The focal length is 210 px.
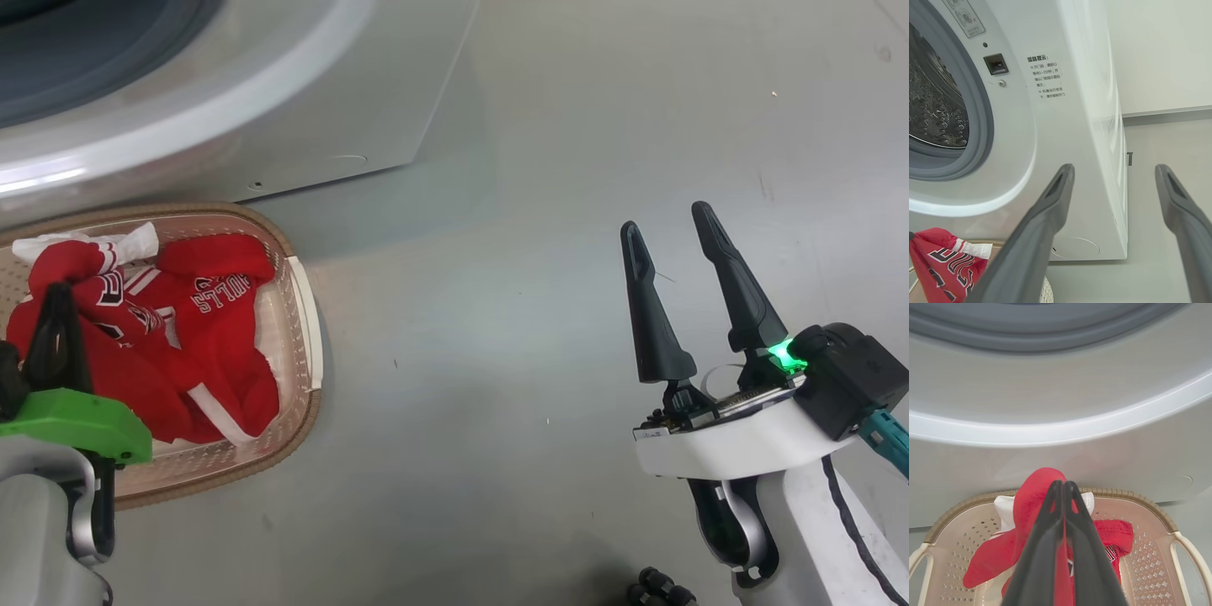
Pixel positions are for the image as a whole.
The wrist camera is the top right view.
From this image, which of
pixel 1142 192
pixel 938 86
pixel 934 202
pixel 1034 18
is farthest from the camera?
pixel 938 86

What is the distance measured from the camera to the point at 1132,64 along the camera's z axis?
0.742m

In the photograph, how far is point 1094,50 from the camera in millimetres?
307

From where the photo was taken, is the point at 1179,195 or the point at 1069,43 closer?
the point at 1179,195

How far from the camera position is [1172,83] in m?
0.736

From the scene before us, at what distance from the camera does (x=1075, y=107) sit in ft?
0.785

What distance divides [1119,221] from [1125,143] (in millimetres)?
509

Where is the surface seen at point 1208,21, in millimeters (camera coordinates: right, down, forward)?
(459, -418, 587)

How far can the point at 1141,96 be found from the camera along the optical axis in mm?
805

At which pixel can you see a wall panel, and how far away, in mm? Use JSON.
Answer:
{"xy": [1195, 51], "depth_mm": 647}

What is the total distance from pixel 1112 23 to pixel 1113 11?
0.112 ft

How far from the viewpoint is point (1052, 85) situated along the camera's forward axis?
0.231m

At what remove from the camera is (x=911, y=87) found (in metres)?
0.619

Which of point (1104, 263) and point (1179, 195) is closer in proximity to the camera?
point (1179, 195)

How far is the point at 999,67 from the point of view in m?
0.254

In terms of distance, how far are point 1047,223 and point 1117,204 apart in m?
0.320

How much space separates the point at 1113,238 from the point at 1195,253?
359 mm

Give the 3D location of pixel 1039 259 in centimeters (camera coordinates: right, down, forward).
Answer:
(-0.7, 3.4, 6.6)
